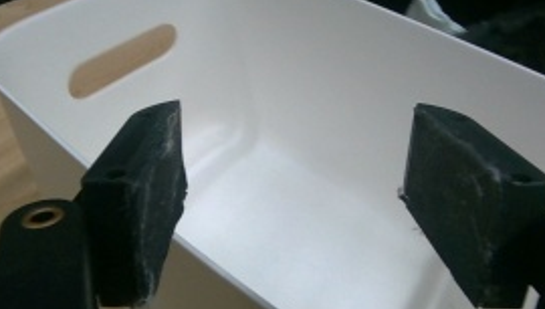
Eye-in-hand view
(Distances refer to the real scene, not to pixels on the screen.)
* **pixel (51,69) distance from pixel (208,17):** 12.0 centimeters
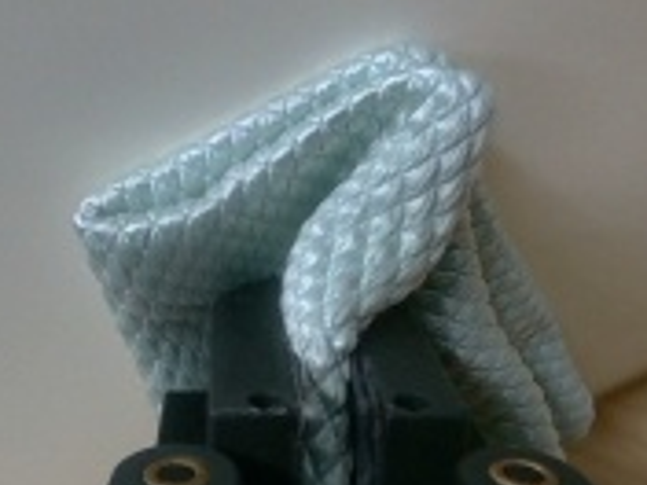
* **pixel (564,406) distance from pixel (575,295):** 1.9 centimeters
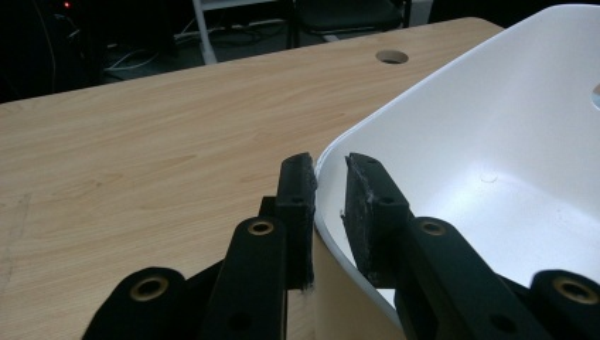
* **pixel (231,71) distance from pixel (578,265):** 43.6 centimeters
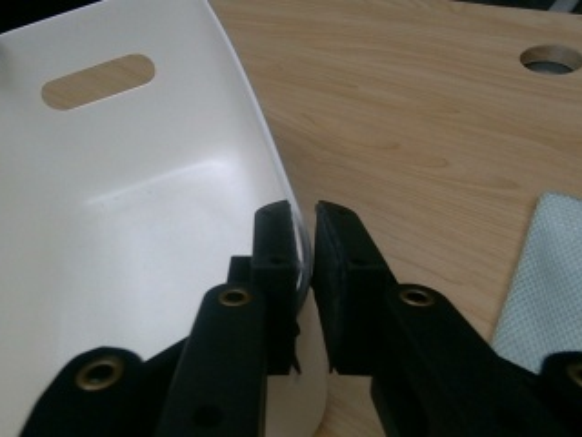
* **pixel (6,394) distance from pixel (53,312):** 5.9 centimeters
